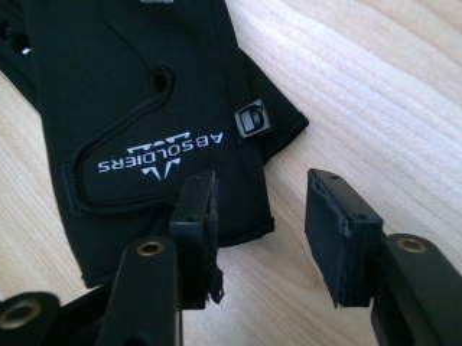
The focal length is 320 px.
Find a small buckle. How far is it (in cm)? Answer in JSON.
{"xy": [253, 120], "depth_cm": 12.3}
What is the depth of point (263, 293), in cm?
13.8
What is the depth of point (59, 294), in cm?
15.3
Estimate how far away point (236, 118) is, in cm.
12.8
